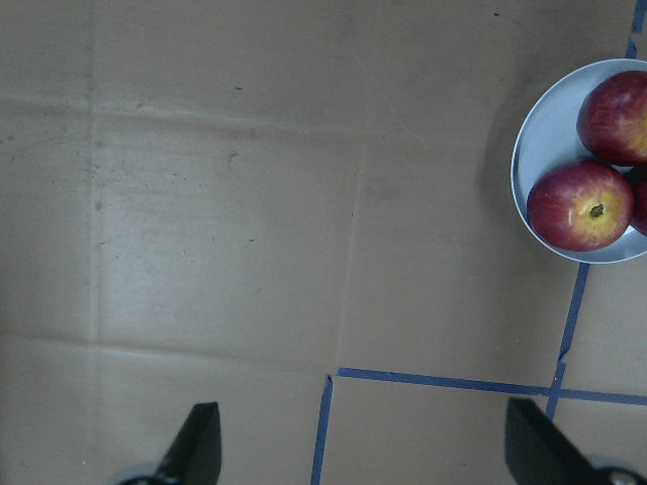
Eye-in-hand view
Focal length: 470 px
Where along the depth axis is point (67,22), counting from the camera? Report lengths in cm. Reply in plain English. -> 41 cm.
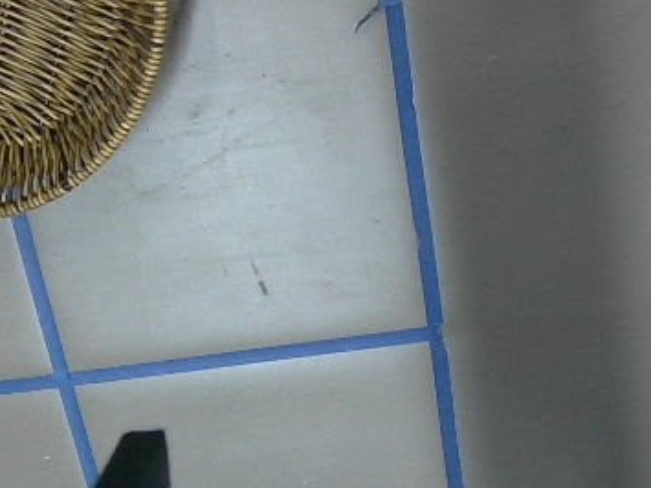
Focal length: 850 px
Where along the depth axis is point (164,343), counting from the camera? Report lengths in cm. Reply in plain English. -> 54 cm.
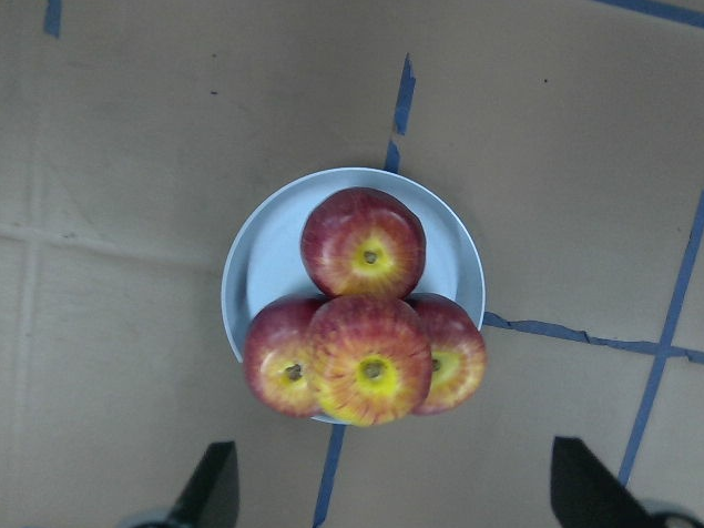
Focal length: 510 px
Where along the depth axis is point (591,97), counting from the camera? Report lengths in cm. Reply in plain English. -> 36 cm.
